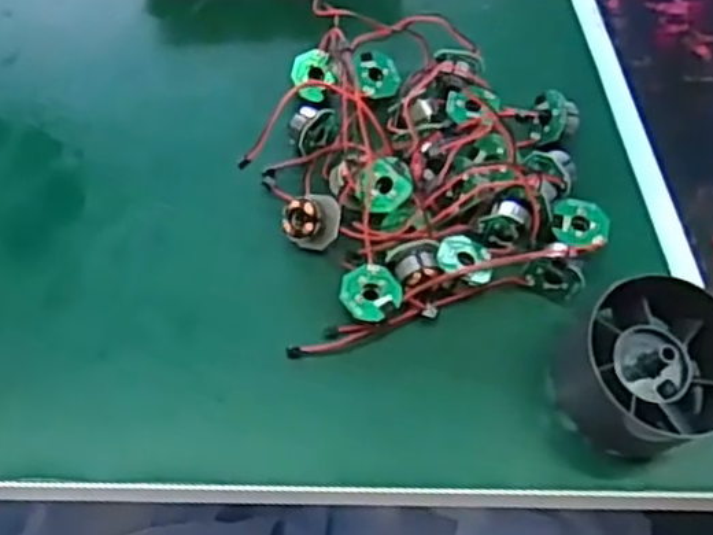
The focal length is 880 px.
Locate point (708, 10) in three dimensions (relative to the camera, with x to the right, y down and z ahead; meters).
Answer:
(0.158, -0.116, 0.403)

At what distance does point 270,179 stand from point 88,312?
85 millimetres

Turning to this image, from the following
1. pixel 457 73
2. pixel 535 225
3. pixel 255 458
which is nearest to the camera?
pixel 255 458

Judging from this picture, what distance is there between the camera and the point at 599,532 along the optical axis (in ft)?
1.735

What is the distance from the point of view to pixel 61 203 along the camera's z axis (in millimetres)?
333

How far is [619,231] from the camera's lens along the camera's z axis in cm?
34.9

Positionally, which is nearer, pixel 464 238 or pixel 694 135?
pixel 464 238

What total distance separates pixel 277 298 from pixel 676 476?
14.6cm

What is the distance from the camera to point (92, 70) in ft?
1.205

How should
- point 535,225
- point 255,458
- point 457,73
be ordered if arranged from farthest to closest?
point 457,73
point 535,225
point 255,458

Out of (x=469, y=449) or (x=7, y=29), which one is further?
(x=7, y=29)

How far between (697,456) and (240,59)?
0.236 metres

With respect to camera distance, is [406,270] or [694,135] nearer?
[406,270]

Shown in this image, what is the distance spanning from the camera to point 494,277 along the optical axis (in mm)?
323

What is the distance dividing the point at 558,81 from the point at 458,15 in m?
0.059

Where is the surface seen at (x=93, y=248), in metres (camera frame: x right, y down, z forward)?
(-0.100, -0.007, 0.325)

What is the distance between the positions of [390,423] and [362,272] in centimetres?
5.3

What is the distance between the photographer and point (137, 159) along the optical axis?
1.138 feet

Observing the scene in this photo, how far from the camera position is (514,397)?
314mm

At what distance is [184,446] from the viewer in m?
0.291

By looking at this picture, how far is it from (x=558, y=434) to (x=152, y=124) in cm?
19.8

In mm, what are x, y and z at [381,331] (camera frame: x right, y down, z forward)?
(9, 23, 319)

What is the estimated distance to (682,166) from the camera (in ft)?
1.176
